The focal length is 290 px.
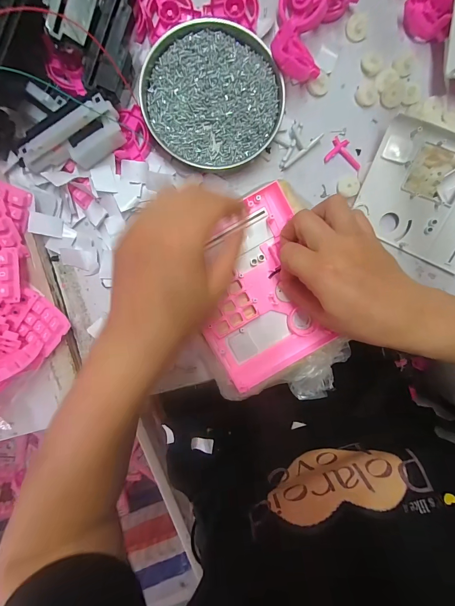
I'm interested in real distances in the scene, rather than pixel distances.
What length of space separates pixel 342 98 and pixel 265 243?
18.4cm

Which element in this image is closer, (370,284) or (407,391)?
(370,284)

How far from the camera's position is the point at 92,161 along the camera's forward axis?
0.281 meters

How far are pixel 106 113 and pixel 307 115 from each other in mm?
203

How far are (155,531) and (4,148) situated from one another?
36.22 inches

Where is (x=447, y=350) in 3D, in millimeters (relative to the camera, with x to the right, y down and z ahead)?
(166, 36, 219)

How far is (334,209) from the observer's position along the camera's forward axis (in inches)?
9.40

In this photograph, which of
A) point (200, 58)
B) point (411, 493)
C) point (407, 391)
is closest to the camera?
point (411, 493)

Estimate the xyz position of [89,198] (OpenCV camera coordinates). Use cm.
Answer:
(-14.1, -10.7, 29.7)

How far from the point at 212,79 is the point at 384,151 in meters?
0.190

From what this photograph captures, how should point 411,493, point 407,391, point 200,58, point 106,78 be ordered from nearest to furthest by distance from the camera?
point 411,493 < point 106,78 < point 200,58 < point 407,391

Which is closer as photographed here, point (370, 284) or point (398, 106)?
point (370, 284)

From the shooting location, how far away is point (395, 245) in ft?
1.075

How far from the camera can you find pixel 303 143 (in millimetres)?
310

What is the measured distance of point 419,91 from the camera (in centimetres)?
31.5

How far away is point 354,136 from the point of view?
0.315 metres

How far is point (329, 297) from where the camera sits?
22.4cm

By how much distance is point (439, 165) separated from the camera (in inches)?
12.35

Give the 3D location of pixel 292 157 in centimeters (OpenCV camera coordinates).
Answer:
(6.9, -15.4, 30.7)

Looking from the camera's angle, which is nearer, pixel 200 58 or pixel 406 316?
pixel 406 316

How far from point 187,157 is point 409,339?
0.859ft

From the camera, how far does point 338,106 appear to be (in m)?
0.313

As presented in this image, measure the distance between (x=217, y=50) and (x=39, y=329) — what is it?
1.075 feet
